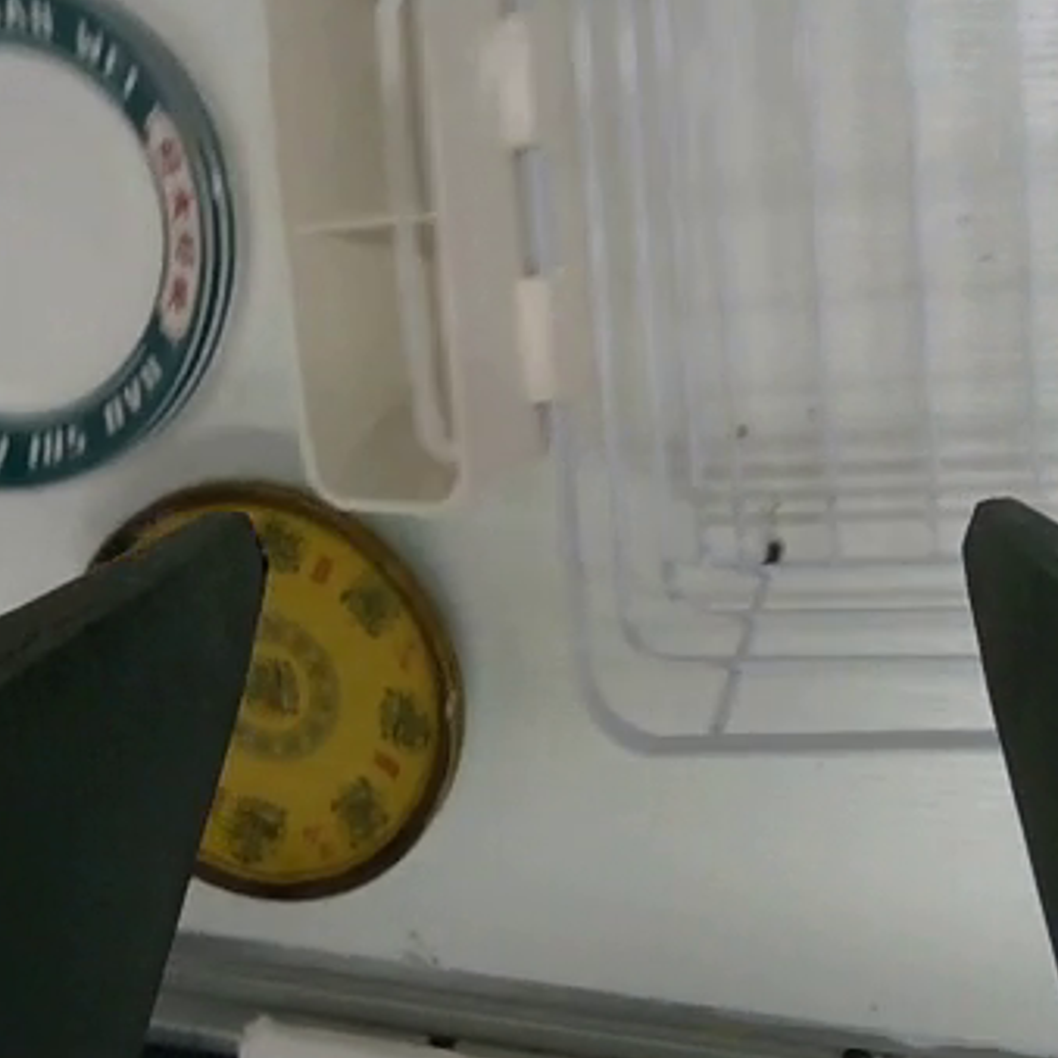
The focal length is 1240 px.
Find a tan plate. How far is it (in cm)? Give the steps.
Location: (347, 738)
Opposite edges: (237, 484), (362, 880)
Size in the image = sqrt((362 - 237)^2 + (880 - 484)^2) = 415 px
Real size ≈ 14.5 cm
Distance from the camera = focal length * real size / size in the image = 1240 * 14.5 / 415 = 43.3 cm
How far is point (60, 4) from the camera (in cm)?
41.2
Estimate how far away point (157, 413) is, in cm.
42.1
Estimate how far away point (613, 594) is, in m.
0.422
